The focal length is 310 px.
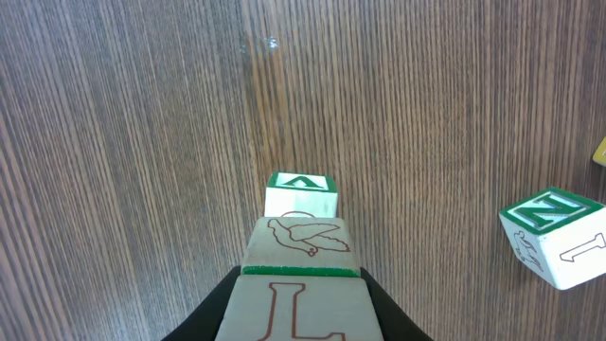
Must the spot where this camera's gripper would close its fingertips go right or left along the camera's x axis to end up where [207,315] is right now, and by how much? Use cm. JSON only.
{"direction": "left", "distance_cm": 1.9}

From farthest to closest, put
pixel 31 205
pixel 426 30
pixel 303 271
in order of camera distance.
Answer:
pixel 31 205
pixel 426 30
pixel 303 271

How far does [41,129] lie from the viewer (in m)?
0.149

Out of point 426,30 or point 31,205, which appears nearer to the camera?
point 426,30

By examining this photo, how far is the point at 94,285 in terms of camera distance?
0.169 metres

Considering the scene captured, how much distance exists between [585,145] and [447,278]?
9.5cm

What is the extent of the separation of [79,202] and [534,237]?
0.718 feet

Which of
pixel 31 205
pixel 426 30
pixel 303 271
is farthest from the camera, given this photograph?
pixel 31 205

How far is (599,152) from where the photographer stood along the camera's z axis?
14.9 centimetres

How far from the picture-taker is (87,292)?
0.170m

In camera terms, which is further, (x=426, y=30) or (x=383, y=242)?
(x=383, y=242)

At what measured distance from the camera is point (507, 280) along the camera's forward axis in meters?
0.167

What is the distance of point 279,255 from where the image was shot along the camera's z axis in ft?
0.271

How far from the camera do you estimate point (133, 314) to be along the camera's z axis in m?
0.173

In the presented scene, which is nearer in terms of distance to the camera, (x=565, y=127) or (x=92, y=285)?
(x=565, y=127)

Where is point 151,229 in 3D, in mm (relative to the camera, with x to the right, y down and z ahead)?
(-79, 32, 161)

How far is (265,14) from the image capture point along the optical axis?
0.137 meters

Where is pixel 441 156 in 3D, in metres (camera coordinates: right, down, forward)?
(0.070, -0.006, 0.151)

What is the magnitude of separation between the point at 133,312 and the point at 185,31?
0.154m

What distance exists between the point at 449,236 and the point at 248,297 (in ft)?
0.425

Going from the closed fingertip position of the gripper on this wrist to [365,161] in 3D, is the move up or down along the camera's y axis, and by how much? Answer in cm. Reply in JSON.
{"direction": "up", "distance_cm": 3.9}

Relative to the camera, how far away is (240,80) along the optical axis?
0.143 metres

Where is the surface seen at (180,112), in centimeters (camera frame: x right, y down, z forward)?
(-5.7, -2.7, 14.7)

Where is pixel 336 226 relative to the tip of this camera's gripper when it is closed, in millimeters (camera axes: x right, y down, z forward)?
(12, -17, 2)

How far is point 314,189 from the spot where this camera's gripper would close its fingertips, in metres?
0.042

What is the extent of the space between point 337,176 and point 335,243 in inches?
2.70
